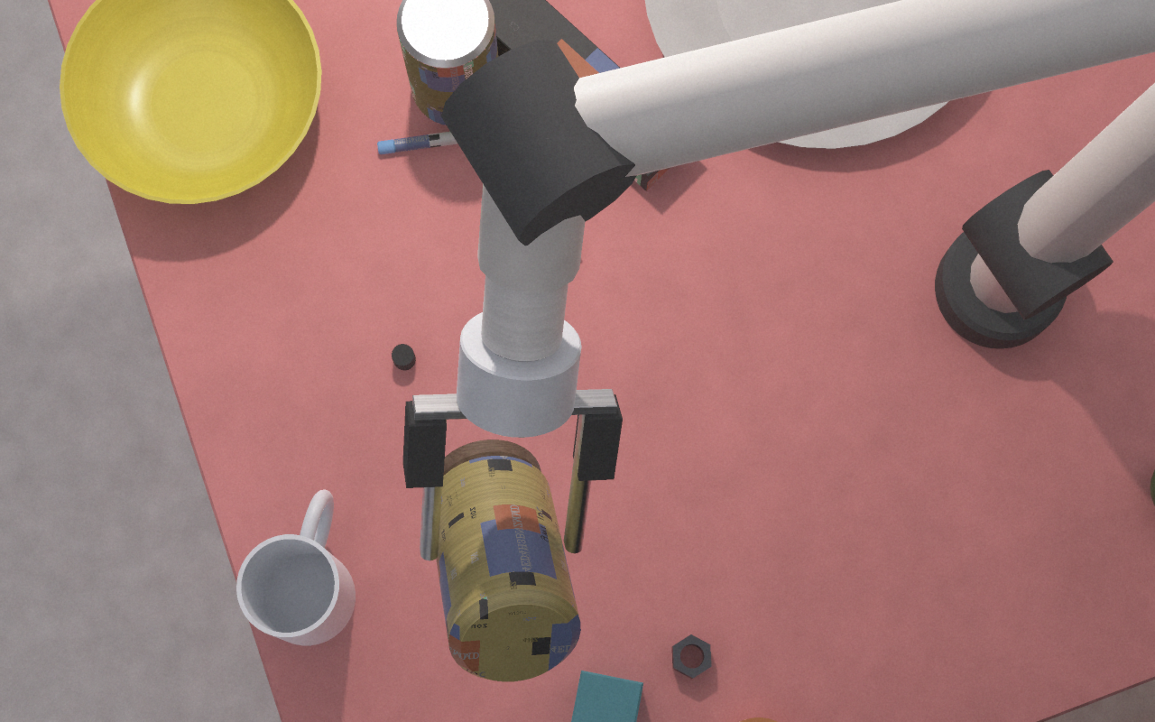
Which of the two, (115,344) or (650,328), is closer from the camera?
(650,328)

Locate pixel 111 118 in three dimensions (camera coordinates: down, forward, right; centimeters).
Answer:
(-17.5, 128.2, -33.7)

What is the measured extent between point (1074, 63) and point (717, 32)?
504 millimetres

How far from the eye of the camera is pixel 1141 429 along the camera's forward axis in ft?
4.108

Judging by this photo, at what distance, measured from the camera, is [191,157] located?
4.224 ft

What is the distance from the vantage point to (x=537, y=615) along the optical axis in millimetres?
962

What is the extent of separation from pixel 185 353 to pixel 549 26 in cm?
35.1

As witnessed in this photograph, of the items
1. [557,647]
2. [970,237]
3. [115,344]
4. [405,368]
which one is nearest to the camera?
[557,647]

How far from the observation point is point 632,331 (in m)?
1.266

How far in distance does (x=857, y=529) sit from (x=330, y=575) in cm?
36.8

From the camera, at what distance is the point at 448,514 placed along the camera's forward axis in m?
1.017

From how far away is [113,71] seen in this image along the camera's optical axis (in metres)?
1.289

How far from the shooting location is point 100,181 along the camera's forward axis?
87.43 inches

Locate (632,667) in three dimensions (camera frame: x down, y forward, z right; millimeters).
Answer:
(210, 1214, 37)

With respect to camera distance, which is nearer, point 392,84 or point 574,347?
point 574,347

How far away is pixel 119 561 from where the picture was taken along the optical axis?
211.8 cm

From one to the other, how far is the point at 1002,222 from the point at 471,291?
37.6 cm
